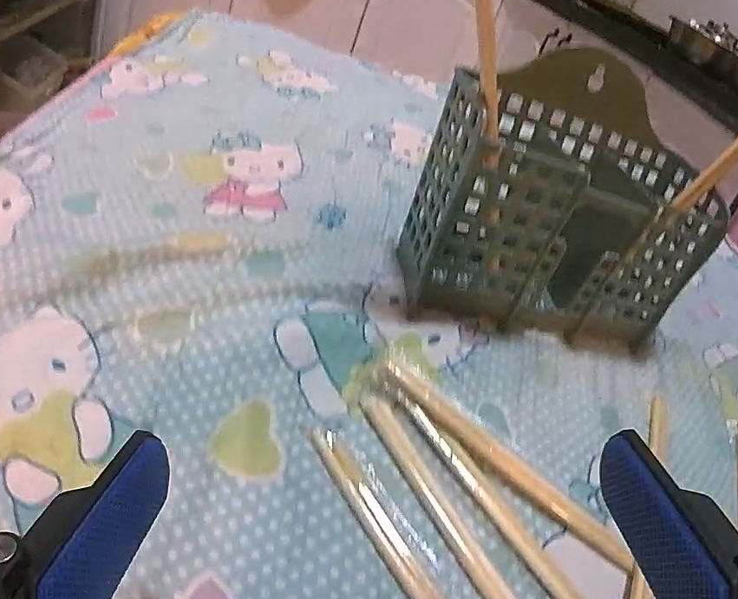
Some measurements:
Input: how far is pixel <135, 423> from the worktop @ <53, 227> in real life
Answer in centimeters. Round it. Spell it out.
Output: Thirteen centimetres.
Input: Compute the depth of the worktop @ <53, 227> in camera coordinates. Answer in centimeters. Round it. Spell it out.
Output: Twenty-five centimetres.
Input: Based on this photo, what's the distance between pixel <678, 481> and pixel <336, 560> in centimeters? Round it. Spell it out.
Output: Twenty centimetres.
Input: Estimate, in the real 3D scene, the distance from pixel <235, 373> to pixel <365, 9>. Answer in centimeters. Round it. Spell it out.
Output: One hundred fifty-five centimetres.
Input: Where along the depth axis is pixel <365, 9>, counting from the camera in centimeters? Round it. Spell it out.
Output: One hundred forty-seven centimetres.
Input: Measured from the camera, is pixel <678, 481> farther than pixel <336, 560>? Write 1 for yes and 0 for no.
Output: 1
